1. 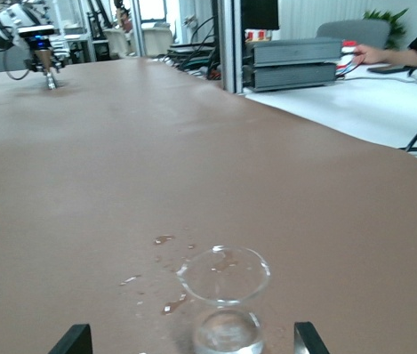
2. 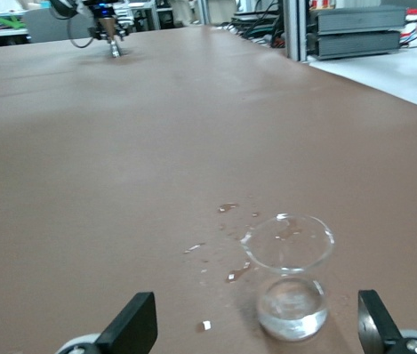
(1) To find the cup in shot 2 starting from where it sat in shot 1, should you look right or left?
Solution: right
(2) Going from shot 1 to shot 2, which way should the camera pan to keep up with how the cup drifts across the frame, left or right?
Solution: right
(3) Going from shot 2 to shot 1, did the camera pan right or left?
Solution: right
